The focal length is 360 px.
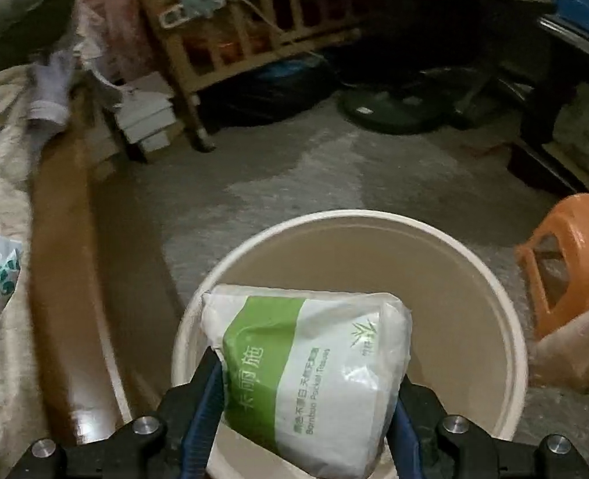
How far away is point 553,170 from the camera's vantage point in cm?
68.9

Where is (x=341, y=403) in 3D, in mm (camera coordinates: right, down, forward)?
(12, 42, 85)

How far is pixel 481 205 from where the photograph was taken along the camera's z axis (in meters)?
0.78

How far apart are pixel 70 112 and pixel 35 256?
0.859 ft

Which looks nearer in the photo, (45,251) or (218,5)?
(45,251)

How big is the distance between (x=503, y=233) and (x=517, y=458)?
78.2cm

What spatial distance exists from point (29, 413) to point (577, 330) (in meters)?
0.47

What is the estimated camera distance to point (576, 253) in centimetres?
45.3

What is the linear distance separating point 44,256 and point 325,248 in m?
0.25

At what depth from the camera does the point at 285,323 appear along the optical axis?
10.4cm

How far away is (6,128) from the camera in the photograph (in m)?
0.31

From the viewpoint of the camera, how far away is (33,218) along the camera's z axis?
0.942ft

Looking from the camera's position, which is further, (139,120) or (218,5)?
(139,120)

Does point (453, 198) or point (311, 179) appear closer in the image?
point (453, 198)

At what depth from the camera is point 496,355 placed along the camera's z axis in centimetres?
24.6

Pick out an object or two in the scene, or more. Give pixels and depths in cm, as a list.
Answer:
- bucket (466, 272): 28.3 cm

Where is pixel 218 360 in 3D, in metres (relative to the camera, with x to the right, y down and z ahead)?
(-0.023, 0.037, 0.104)

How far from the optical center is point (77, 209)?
0.28m
